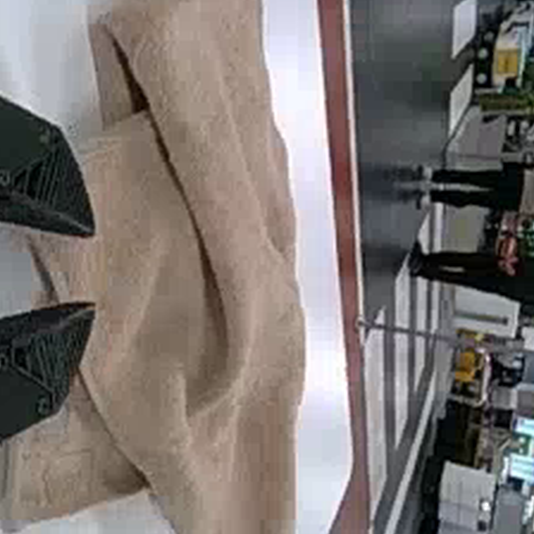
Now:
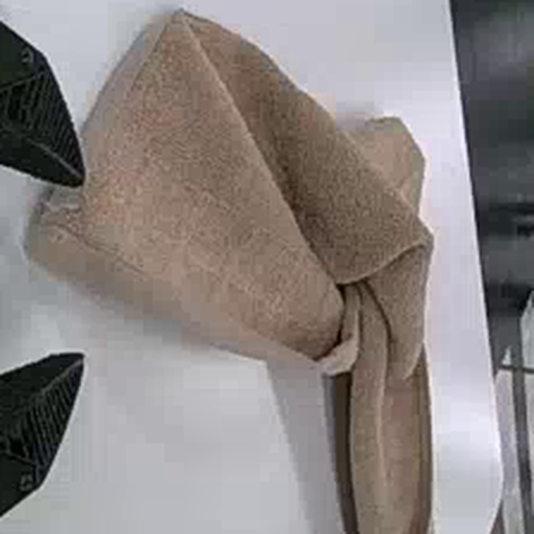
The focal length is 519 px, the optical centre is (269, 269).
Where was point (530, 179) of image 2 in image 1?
[412, 147]
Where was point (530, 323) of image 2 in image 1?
[404, 283]
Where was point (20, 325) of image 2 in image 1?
out of view
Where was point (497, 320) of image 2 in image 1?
[371, 279]
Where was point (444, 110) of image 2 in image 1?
[303, 82]
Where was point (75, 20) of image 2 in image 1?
out of view
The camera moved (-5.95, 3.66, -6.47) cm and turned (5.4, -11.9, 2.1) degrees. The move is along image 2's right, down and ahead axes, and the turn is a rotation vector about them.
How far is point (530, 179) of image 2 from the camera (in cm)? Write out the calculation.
In image 1: (412, 147)
Lens distortion: small
With the camera's turn undone = (412, 147) rotated by (-5.4, 11.9, -2.1) degrees = (529, 182)
Shift in y = 182 - 179 = 3 px, too small to triangulate
Depth by eye ≈ 456.1 cm
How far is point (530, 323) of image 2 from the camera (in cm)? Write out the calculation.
In image 1: (404, 283)
Lens distortion: small
With the camera's turn undone = (404, 283) rotated by (-5.4, 11.9, -2.1) degrees = (530, 328)
Shift in y = 328 - 323 = 5 px, too small to triangulate
Depth by eye ≈ 477.9 cm
